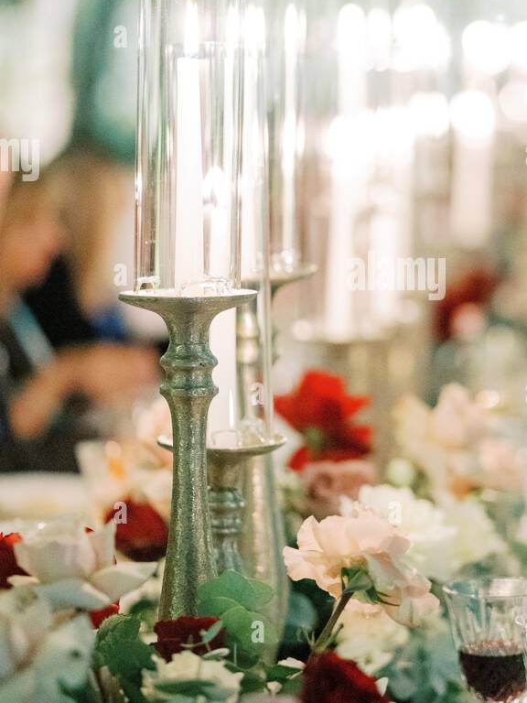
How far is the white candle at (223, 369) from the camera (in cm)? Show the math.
Edges: (225, 310), (223, 445)
Physical span ~ 12.8 cm
Span in pixels = sqrt((225 - 223)**2 + (445 - 310)**2) = 135 px
Focal length ~ 1550 px
Depth = focal length * physical span / span in pixels = 1550 * 12.8 / 135 = 147.0 cm
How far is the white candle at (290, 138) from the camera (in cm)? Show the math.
Edges: (293, 4), (290, 273)
Physical span ~ 30.4 cm
Span in pixels = sqrt((293 - 290)**2 + (273 - 4)**2) = 269 px
Depth = focal length * physical span / span in pixels = 1550 * 30.4 / 269 = 175.2 cm
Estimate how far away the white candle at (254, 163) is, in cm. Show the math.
Edges: (254, 10), (253, 284)
Physical span ~ 26.9 cm
Span in pixels = sqrt((254 - 253)**2 + (284 - 10)**2) = 274 px
Depth = focal length * physical span / span in pixels = 1550 * 26.9 / 274 = 152.2 cm
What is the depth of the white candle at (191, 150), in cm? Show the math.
Edges: (193, 9), (189, 289)
Physical span ~ 24.2 cm
Span in pixels = sqrt((193 - 189)**2 + (289 - 9)**2) = 280 px
Depth = focal length * physical span / span in pixels = 1550 * 24.2 / 280 = 134.0 cm
